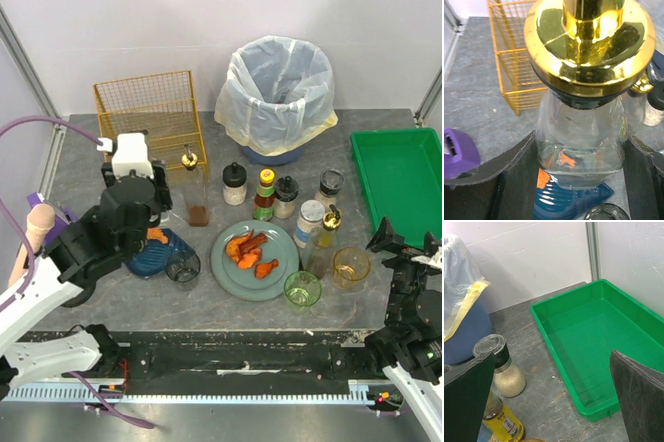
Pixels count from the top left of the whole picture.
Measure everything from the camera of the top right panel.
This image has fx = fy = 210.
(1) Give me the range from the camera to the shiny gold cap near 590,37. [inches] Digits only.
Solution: 2.6
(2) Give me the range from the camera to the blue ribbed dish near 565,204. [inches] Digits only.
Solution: 16.0
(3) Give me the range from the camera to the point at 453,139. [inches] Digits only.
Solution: 17.6
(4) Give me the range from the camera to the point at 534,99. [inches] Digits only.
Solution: 21.2
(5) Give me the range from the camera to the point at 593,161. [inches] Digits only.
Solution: 4.7
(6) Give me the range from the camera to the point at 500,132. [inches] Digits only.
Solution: 20.1
